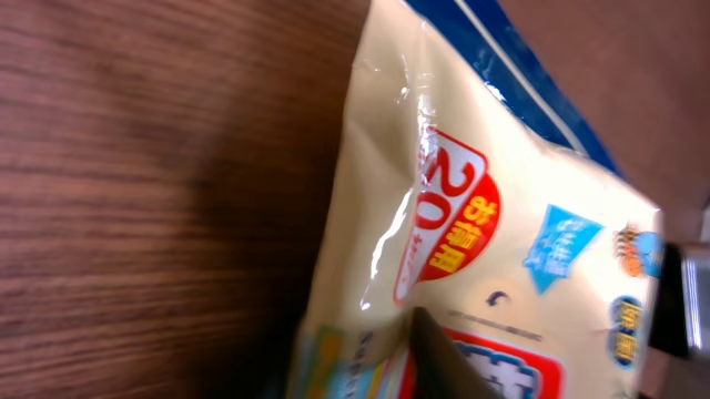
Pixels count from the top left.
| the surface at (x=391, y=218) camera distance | 8 cm |
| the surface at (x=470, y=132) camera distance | 9 cm |
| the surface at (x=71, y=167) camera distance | 6 cm |
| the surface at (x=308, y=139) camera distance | 9 cm |
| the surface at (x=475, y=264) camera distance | 10 cm |
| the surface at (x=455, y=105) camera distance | 9 cm |
